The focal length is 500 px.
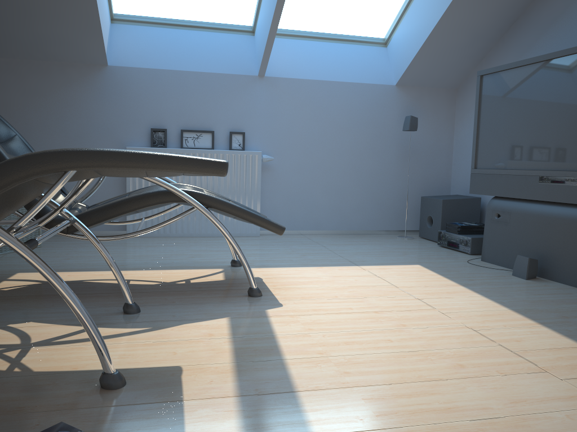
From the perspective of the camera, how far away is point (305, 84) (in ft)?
15.7

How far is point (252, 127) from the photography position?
15.4 feet

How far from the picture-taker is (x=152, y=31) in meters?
4.62

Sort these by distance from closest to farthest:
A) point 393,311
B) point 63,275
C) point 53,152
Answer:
point 53,152 → point 393,311 → point 63,275

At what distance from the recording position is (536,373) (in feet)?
5.58

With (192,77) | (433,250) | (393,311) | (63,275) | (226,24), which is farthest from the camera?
(226,24)

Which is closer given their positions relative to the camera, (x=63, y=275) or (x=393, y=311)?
(x=393, y=311)

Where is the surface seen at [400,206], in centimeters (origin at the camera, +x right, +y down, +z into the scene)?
(116, -10, 514)

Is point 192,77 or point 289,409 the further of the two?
point 192,77

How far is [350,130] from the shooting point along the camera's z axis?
493cm

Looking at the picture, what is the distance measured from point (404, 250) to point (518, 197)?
3.33 feet

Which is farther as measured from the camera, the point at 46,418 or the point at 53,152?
the point at 53,152

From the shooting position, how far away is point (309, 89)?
4.79 meters

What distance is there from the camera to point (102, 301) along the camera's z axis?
95.1 inches

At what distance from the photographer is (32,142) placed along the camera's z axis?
429 cm

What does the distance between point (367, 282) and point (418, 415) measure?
160cm

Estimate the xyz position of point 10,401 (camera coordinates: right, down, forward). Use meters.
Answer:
(-0.78, 0.52, 1.40)

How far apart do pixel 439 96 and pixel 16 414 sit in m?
4.74

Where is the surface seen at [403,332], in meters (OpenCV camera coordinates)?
(0.48, 0.49, 2.08)

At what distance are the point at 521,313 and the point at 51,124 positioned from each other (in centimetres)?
390

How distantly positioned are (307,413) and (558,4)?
3.81 m

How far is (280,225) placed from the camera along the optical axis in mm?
2673

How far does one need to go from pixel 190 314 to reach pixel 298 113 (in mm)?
2975
